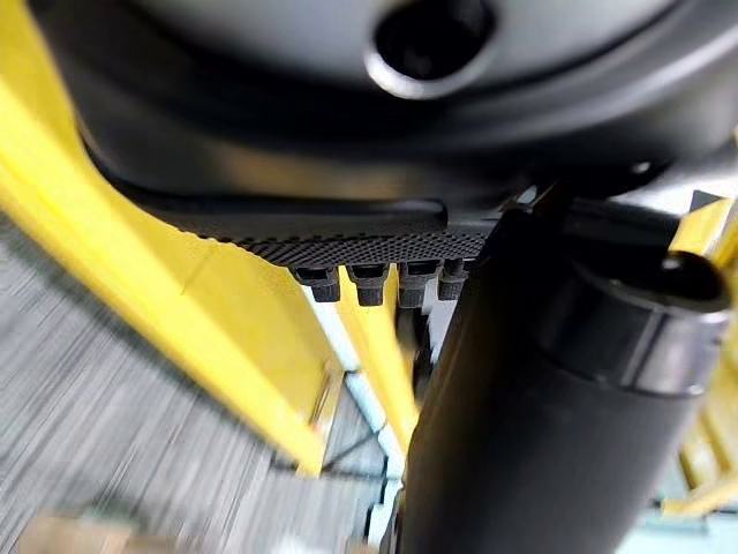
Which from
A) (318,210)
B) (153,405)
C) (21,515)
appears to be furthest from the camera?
(153,405)

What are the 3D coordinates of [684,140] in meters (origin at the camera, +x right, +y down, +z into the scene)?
(0.040, -0.020, 0.047)

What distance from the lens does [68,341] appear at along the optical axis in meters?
0.74

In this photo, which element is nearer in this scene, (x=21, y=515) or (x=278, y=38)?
(x=278, y=38)

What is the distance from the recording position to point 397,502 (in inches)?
4.00

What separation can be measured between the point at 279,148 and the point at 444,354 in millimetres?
46

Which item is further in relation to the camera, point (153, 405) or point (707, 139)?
point (153, 405)

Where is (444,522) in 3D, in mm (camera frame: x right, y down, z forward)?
(11, 44, 68)

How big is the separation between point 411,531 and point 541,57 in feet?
0.29

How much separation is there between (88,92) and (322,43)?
3.3cm

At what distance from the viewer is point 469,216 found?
0.06 metres

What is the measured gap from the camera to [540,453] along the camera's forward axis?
2.05 inches

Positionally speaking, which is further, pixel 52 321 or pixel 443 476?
pixel 52 321

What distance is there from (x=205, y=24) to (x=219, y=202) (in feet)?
0.09

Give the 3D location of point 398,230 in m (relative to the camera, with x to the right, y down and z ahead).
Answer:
(0.003, -0.012, 0.069)

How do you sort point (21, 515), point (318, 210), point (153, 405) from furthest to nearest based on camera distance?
point (153, 405) > point (21, 515) > point (318, 210)

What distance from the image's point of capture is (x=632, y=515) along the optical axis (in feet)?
0.18

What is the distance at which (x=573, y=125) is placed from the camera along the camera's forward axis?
0.148ft

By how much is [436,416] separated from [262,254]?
55mm

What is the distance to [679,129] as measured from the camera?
0.05 meters

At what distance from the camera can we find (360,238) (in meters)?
0.08

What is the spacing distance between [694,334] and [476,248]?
0.05 metres

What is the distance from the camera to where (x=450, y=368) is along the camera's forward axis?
0.07m
